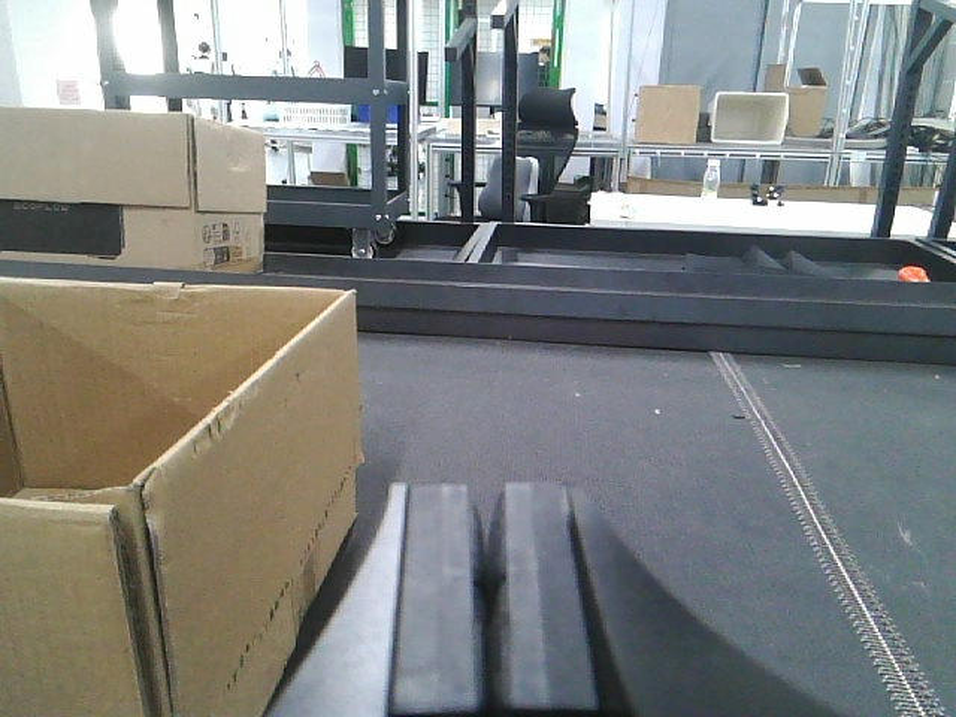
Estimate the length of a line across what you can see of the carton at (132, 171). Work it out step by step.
True size ≈ 22.0 cm
Edges: (128, 264), (135, 112)
Size in the image = sqrt((135 - 128)^2 + (264 - 112)^2) = 152 px
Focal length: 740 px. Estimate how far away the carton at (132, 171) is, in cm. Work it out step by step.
Depth = focal length * true size / size in the image = 740 * 22.0 / 152 = 107.1 cm
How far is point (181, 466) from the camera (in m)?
0.305
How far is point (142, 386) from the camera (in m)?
0.608
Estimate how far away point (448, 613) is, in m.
0.079
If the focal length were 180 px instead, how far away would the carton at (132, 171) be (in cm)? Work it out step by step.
Depth = focal length * true size / size in the image = 180 * 22.0 / 152 = 26.1 cm
